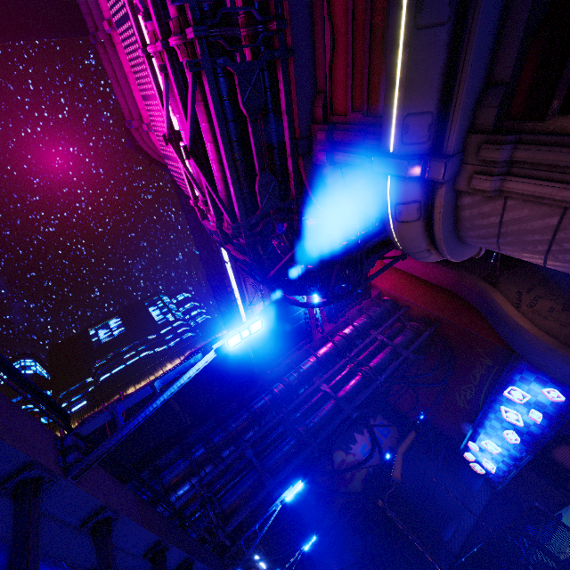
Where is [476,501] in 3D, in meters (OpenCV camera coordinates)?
(13.43, 15.24, 20.03)

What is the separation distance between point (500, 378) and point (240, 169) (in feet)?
57.5

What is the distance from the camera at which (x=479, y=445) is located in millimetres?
19766

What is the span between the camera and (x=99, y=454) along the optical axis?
12.1ft

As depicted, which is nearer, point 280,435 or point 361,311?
point 280,435

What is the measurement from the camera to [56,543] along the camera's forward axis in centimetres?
382

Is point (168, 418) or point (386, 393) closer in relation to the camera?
point (168, 418)

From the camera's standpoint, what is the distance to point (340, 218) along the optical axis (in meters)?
11.9

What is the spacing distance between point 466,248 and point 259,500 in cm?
1259

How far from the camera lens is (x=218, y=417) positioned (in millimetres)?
15016

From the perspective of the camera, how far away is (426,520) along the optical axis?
19422 mm

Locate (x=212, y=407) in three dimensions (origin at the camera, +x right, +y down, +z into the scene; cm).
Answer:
(-385, 650, 1512)

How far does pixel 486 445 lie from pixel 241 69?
24.9m

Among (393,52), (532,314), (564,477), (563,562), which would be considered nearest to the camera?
(393,52)

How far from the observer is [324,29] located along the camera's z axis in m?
7.59

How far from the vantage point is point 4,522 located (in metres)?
3.22

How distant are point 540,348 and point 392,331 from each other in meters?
7.67

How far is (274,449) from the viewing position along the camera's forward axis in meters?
14.7

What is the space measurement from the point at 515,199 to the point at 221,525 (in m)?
14.7

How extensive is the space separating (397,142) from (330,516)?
86.8ft

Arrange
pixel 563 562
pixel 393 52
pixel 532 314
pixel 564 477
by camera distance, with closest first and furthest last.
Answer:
pixel 393 52, pixel 563 562, pixel 532 314, pixel 564 477

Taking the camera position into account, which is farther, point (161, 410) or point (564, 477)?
point (564, 477)

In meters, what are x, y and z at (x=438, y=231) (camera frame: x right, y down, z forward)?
(3.91, -1.37, 7.26)
